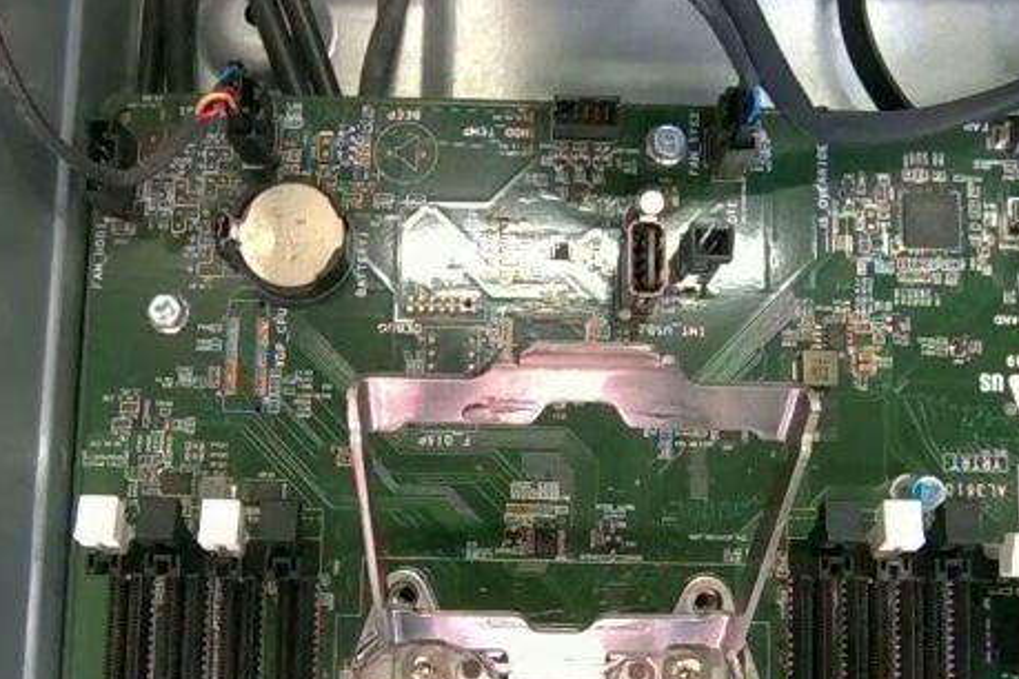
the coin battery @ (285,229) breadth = 0.9 inches.
